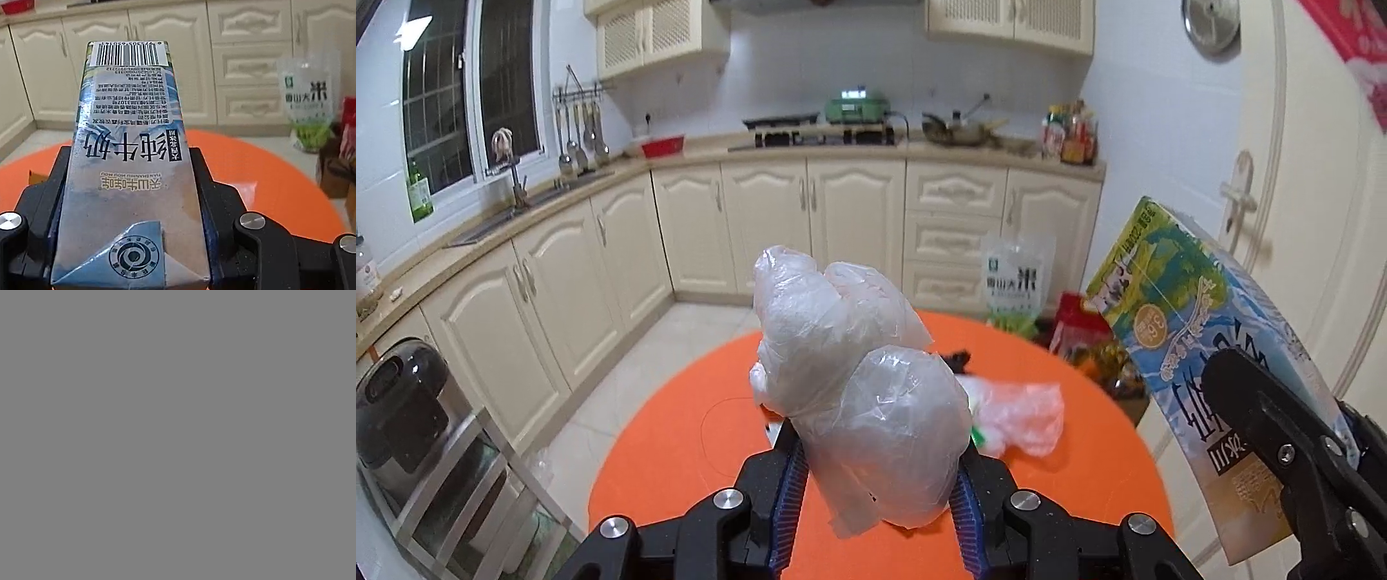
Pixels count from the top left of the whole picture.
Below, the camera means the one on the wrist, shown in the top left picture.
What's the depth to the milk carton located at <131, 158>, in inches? 3.9 in.
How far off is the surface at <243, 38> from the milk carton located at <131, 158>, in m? 1.555 m.
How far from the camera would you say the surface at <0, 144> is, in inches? 71.2 in.
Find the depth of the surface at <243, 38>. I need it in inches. 60.4 in.
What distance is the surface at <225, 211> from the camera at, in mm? 92 mm.
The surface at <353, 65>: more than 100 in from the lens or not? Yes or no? No.
